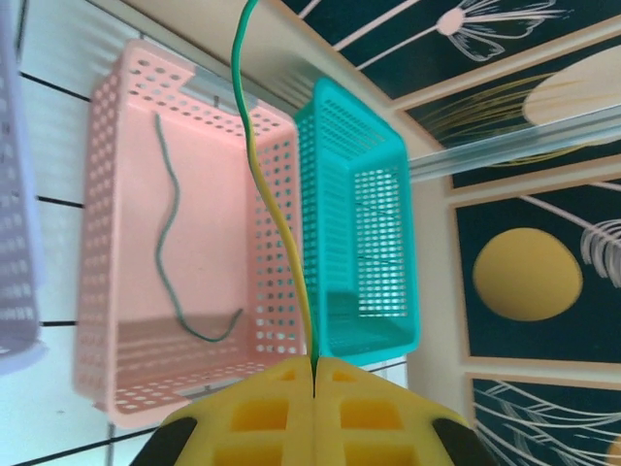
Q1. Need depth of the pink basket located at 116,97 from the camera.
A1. 30.2 centimetres.

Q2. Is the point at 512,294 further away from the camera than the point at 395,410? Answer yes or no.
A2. Yes.

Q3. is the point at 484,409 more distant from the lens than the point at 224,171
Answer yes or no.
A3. Yes.

